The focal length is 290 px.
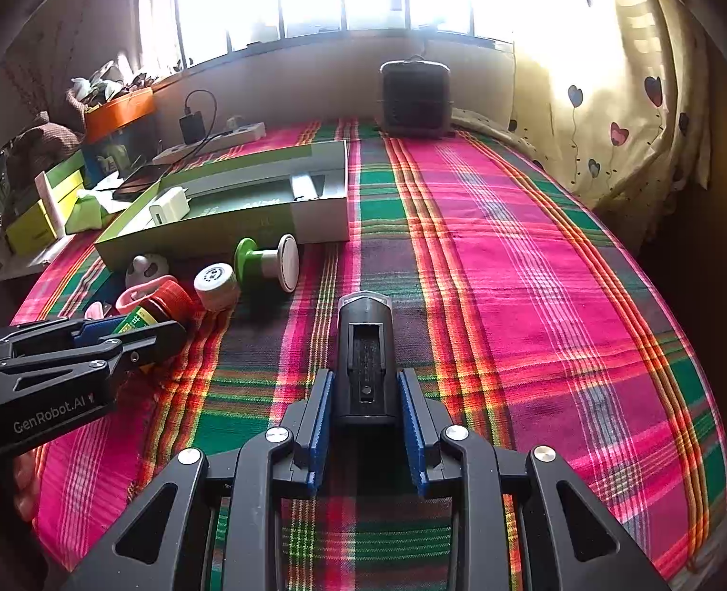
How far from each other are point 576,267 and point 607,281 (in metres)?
0.030

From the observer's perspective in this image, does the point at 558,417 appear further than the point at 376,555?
Yes

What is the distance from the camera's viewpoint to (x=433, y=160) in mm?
333

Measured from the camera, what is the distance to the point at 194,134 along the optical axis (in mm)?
468

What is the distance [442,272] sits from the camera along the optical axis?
0.179 meters

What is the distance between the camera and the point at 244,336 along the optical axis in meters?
0.150

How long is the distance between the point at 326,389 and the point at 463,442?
5.2 centimetres

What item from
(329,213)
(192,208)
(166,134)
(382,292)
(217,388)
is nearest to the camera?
(217,388)

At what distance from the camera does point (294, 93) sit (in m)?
0.535

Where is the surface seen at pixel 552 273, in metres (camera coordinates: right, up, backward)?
(0.133, 0.016, -0.175)

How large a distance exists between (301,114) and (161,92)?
418 mm

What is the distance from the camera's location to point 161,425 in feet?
0.359

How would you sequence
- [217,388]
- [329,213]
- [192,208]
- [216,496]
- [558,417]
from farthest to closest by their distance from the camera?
[192,208] > [329,213] > [217,388] > [558,417] > [216,496]

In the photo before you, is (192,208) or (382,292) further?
(192,208)

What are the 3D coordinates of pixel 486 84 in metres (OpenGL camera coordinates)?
(0.270, 0.470, -0.481)

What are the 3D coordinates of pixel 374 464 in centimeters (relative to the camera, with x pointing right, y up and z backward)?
(0.4, -6.6, -10.1)

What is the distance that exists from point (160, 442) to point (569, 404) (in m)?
0.199

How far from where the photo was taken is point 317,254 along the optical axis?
198 millimetres

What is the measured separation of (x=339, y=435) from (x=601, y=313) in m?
0.177

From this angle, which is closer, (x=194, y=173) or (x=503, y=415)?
(x=503, y=415)

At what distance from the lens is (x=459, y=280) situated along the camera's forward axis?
0.173 m

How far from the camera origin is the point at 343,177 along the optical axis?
0.945ft

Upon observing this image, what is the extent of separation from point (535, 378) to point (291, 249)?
0.498ft
